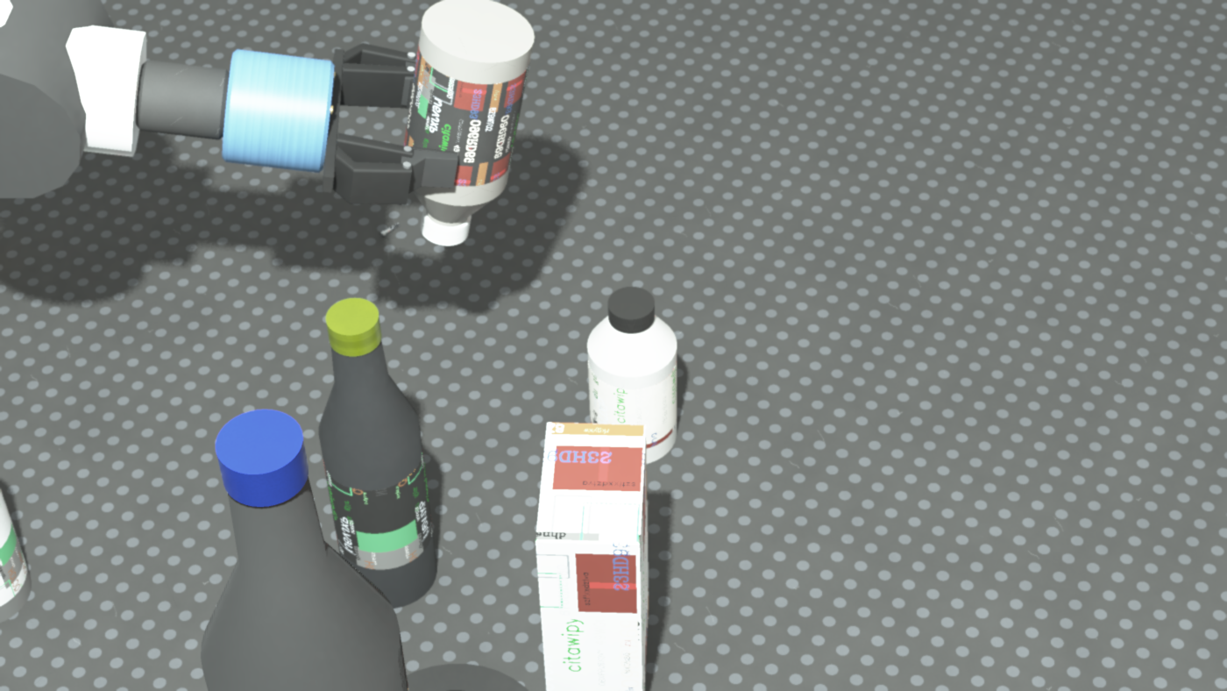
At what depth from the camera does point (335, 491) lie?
1.304 m

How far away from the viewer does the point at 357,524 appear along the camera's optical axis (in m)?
1.314

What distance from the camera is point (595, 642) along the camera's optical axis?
1250 mm

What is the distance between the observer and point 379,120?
170.7 cm

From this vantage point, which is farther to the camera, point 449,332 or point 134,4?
point 134,4

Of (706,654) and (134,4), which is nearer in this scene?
(706,654)

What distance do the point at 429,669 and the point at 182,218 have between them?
503mm

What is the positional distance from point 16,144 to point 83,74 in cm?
5.5

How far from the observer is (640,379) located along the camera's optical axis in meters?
1.391

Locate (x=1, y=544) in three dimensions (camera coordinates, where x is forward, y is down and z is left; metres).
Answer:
(1.333, 0.123, 0.376)

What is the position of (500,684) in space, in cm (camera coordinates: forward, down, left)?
(127.0, 19.8, 6.6)

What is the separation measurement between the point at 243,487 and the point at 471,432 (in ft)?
2.399

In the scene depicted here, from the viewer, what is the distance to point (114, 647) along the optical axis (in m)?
1.354

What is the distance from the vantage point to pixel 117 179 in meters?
1.664

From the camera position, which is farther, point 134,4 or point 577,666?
point 134,4

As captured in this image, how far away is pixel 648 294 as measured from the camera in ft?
4.552

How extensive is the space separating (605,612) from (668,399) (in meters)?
0.228
